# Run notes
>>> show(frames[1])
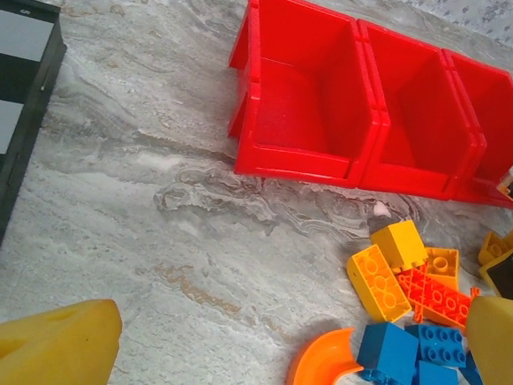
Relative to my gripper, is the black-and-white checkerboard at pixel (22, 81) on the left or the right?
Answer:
left
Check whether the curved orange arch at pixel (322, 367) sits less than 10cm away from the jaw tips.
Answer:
No.
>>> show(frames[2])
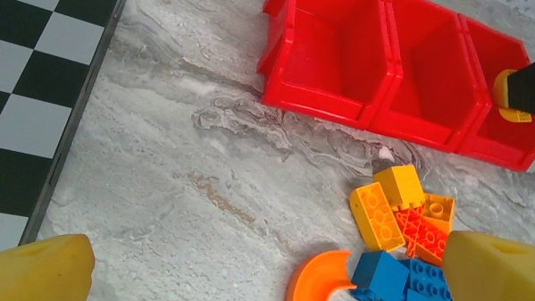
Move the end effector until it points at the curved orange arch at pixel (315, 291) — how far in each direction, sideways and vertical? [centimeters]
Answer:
right by 4.3, down by 18.5
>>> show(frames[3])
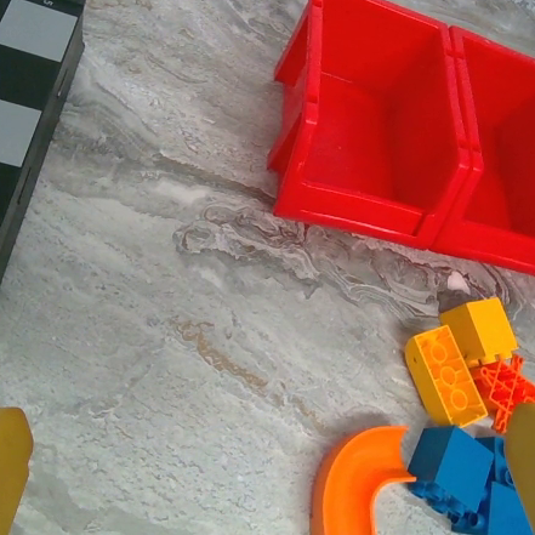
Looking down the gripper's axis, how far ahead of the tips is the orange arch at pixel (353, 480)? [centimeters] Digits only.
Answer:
12.4
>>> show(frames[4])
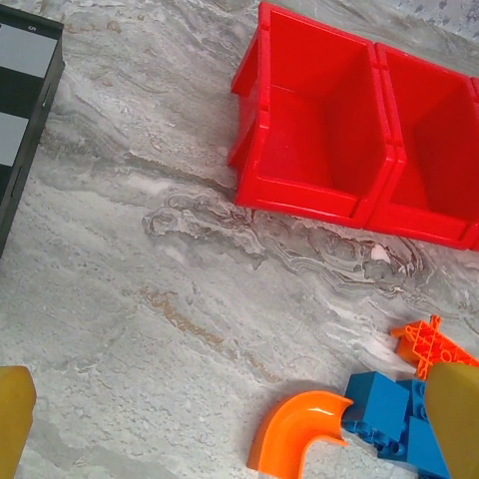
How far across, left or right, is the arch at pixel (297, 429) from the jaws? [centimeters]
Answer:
right by 5.1
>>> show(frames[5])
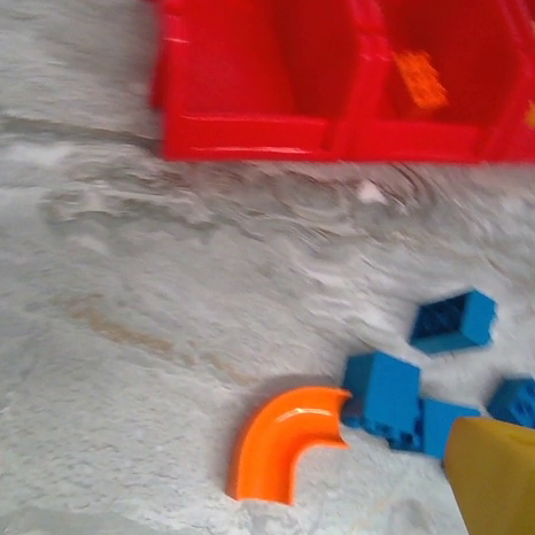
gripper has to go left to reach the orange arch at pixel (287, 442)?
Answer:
No.
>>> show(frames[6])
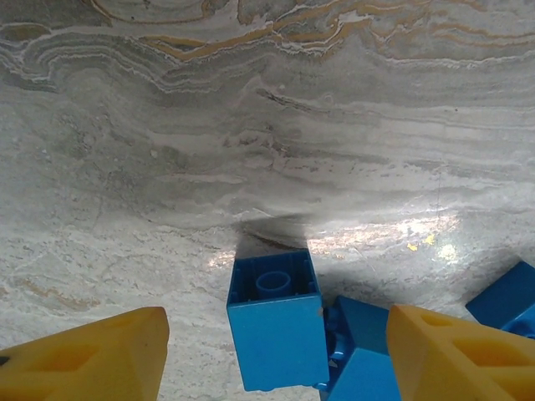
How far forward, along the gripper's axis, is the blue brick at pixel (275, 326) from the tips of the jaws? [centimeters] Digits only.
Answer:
1.3
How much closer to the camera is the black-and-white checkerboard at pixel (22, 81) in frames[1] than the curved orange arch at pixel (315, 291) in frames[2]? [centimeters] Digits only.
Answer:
5.6
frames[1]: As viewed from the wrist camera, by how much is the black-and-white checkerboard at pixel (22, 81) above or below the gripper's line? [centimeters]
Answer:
up by 3.6
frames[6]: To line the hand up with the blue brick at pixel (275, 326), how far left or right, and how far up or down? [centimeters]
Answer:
left by 0.0, down by 1.4
